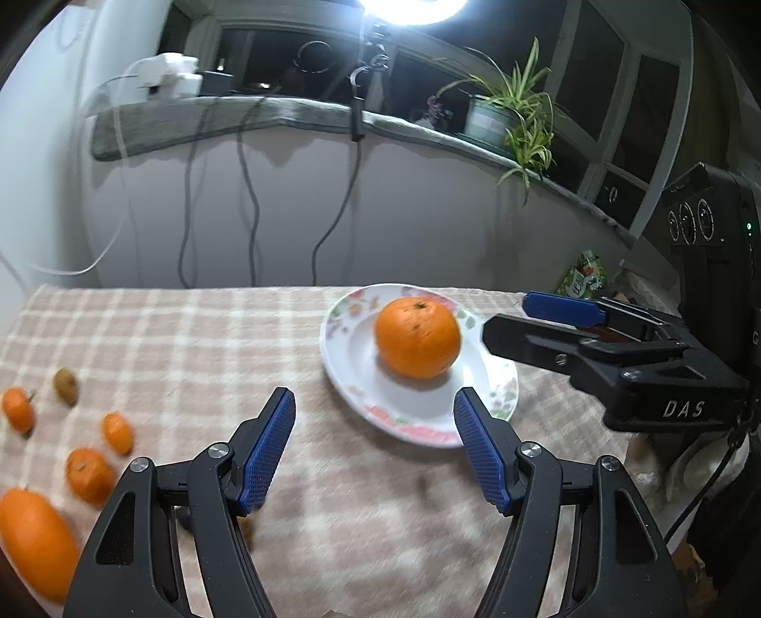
Query: Is the large orange at pixel (418, 340) skinnier than 4 centimeters? True or false?
Result: False
Query: Could you work out how the large orange at pixel (418, 340) must move to reach the plate at pixel (413, 410), in terms of the camera's left/right, up/down and forward/back? Round it.
Result: 0 centimeters to the left, 6 centimeters down and 1 centimeter forward
